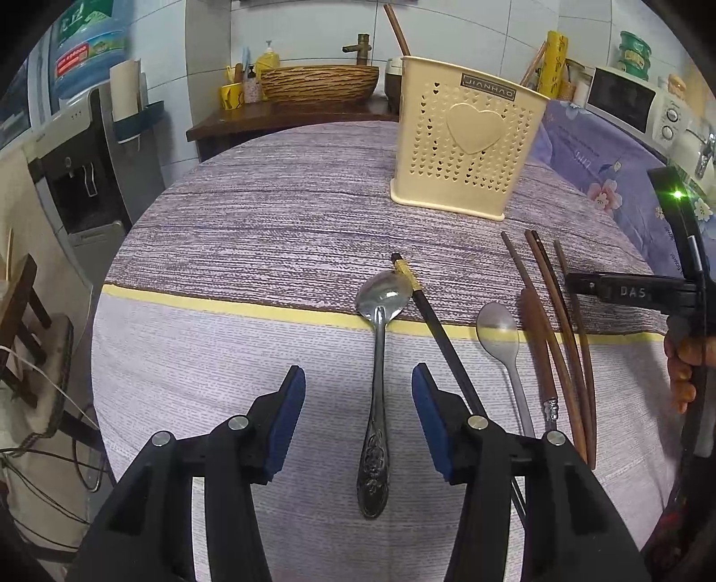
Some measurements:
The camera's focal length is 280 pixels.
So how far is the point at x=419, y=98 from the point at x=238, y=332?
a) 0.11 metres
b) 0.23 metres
b
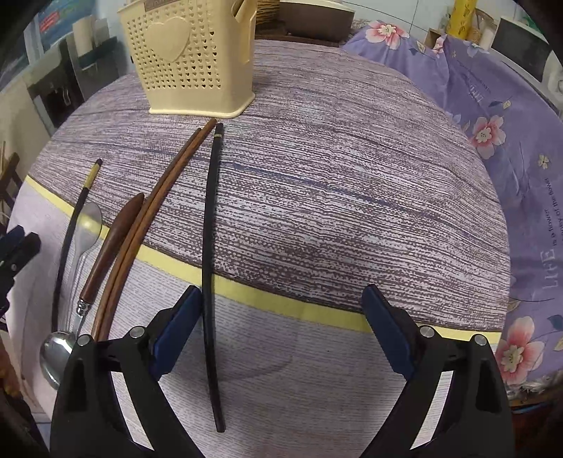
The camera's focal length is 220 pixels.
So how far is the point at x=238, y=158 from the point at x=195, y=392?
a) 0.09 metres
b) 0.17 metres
b
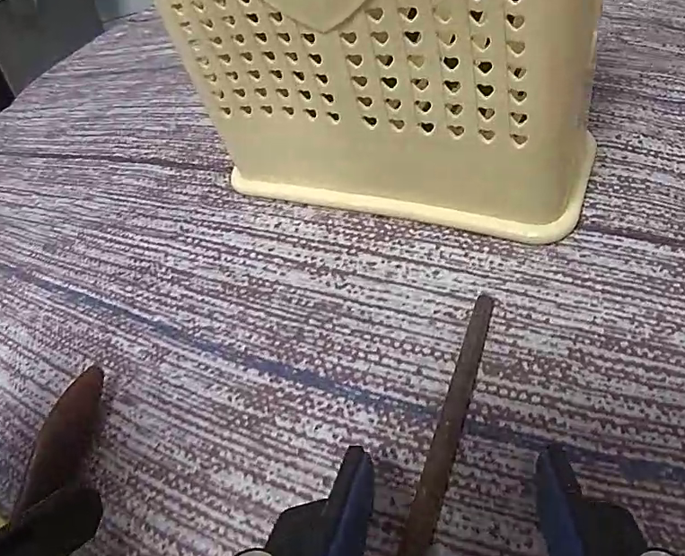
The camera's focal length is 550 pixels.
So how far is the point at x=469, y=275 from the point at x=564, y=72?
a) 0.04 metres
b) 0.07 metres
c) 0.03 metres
b
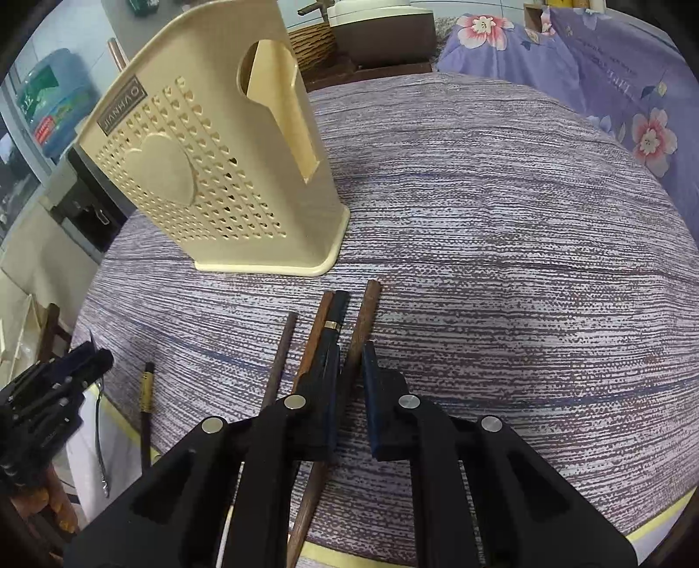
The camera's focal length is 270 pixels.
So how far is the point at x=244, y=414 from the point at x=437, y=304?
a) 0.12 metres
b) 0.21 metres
a
